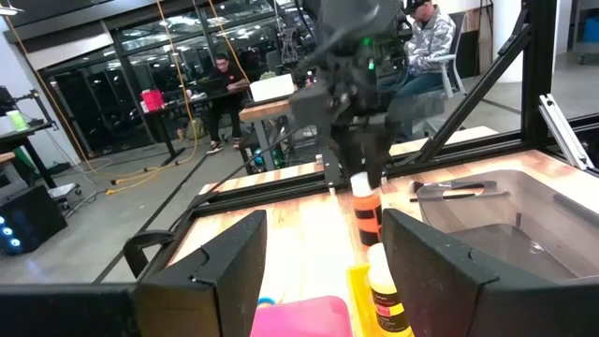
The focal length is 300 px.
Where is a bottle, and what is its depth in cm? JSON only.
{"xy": [367, 199], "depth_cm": 35.8}
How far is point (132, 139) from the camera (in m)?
4.931
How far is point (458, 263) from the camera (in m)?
0.066
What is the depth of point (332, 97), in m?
0.287
